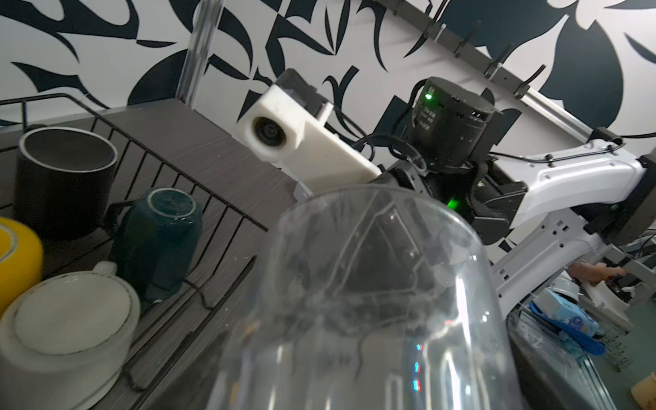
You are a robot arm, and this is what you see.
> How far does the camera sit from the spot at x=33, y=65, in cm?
Roughly 52.2 cm.
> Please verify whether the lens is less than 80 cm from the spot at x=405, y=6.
Yes.
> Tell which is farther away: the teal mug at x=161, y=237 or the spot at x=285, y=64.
The spot at x=285, y=64.
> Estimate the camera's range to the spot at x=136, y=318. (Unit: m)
Roughly 0.297 m.
